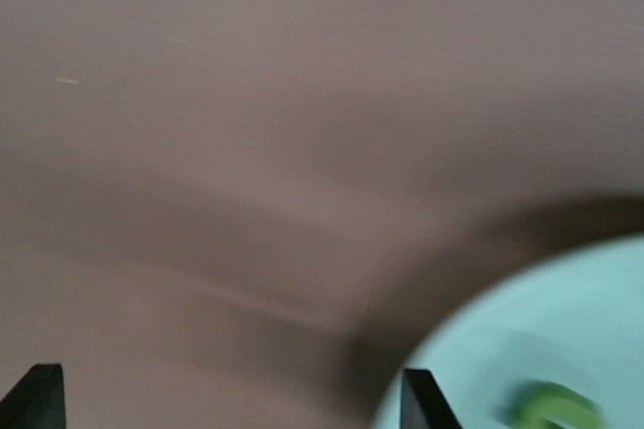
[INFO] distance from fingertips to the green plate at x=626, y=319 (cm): 12.8
